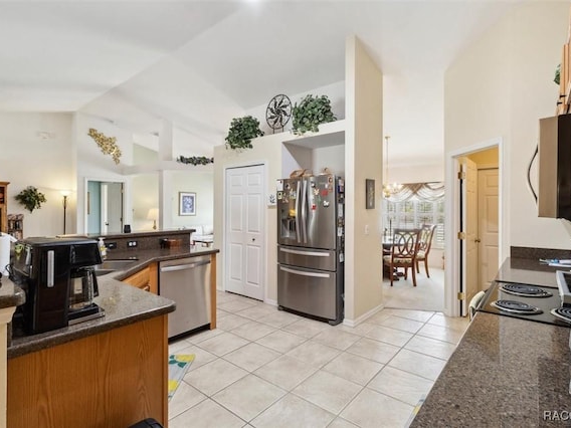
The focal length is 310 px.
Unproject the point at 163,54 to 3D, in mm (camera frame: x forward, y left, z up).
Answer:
(4300, 1676, 2198)

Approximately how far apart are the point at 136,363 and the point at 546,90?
11.4 ft

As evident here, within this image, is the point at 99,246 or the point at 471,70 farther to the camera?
the point at 471,70

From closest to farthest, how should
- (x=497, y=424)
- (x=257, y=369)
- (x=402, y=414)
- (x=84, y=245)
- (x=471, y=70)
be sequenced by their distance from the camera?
(x=497, y=424), (x=84, y=245), (x=402, y=414), (x=257, y=369), (x=471, y=70)

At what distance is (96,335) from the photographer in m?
1.20

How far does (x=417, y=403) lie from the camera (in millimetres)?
2004

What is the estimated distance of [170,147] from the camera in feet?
23.3

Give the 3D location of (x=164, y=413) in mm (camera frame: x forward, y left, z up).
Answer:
(1398, 541, -894)

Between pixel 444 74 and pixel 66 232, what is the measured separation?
7.97 meters

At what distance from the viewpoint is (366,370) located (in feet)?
8.10

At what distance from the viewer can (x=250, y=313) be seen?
12.7 ft

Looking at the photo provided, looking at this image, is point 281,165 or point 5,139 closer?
point 281,165

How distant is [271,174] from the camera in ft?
13.8

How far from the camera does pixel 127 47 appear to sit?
387 cm

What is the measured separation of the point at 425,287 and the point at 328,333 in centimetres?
274

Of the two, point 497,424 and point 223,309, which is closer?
point 497,424

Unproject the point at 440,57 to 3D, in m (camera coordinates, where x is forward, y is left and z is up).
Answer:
(3.48, -1.80, 1.81)

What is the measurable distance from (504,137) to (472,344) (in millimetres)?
2570

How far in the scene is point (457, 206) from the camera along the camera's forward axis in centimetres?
362

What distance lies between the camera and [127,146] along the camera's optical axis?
785cm

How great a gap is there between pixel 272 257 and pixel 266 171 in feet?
3.92

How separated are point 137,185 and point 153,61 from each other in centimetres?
540

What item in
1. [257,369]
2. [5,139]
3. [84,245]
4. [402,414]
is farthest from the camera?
[5,139]
